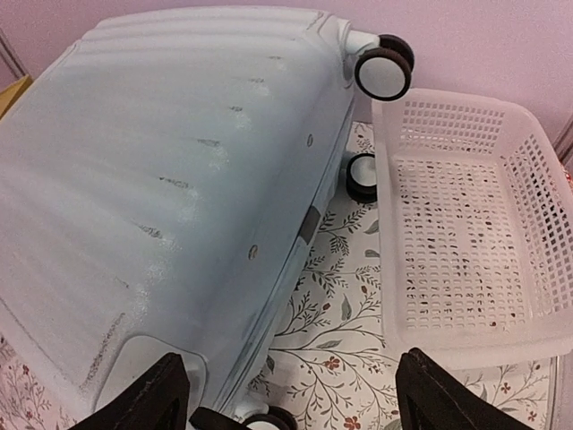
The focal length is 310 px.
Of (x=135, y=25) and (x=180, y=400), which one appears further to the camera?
(x=135, y=25)

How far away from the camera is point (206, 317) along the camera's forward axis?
150 millimetres

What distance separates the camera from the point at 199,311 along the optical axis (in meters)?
0.15

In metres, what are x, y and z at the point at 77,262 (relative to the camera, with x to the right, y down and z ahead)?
(-0.117, 0.027, 0.141)

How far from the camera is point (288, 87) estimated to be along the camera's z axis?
19.9 centimetres

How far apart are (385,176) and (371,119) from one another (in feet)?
0.70

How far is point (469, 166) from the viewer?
16.96 inches

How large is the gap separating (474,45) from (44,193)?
20.12 inches

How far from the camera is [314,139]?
8.89 inches

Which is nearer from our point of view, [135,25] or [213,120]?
[213,120]

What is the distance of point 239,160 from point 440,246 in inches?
12.34

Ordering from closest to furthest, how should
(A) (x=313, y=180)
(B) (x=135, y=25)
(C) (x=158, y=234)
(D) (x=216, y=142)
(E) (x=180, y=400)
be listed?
(E) (x=180, y=400) → (C) (x=158, y=234) → (D) (x=216, y=142) → (A) (x=313, y=180) → (B) (x=135, y=25)

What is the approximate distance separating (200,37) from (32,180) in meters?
0.20

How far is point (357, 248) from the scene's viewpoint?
0.39m

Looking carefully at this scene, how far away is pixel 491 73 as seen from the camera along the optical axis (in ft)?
1.14

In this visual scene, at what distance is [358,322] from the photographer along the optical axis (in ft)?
1.11

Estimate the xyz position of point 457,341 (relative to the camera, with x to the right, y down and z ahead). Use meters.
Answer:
(0.204, 0.154, 0.306)

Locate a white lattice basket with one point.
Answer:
(466, 345)
